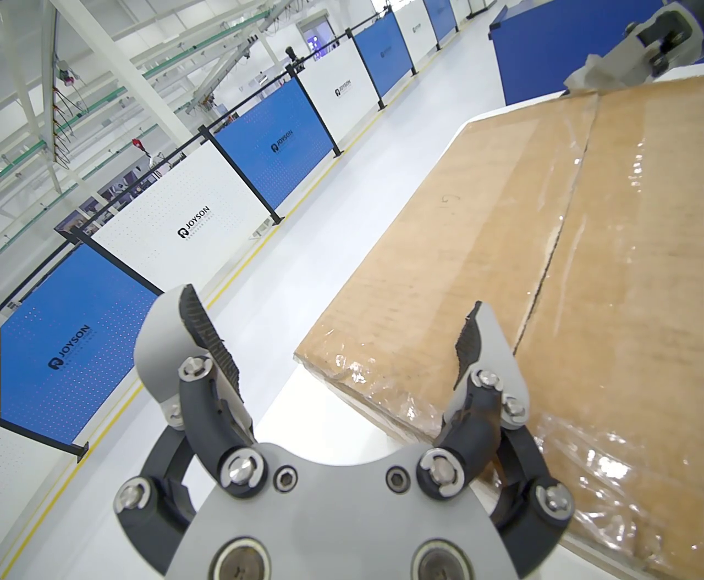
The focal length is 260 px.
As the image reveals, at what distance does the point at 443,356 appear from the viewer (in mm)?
311

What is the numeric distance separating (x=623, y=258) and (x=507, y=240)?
0.424 feet

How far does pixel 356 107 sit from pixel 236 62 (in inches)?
248.46

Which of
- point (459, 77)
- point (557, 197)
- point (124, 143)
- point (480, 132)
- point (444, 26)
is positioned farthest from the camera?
point (124, 143)

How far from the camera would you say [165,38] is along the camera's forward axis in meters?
5.756

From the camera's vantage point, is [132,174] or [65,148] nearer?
[65,148]

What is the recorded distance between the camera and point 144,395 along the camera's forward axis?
209.7 centimetres

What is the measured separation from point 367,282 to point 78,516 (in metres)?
2.538

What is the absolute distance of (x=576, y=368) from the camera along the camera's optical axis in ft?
0.778

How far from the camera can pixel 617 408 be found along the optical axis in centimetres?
20.3

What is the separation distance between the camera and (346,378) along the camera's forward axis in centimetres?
35.9

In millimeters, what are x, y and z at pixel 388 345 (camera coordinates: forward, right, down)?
(362, 63, 66)

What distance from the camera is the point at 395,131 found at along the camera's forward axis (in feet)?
9.956

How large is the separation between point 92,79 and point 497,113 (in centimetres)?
846.0

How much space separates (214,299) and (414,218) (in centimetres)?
253.4

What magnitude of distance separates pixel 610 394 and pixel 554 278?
5.55 inches

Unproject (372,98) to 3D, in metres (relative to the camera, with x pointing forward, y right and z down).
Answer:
(3.584, 0.416, -2.777)

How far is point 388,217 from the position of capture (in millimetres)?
1889

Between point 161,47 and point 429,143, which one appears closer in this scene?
point 429,143

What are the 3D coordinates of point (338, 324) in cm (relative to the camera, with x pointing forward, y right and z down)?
(43.7, -0.6, 4.6)

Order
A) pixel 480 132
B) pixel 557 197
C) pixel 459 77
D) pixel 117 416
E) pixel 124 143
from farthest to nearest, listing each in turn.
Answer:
pixel 124 143
pixel 459 77
pixel 117 416
pixel 480 132
pixel 557 197

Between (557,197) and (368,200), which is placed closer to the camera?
(557,197)

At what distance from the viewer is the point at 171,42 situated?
222.69 inches
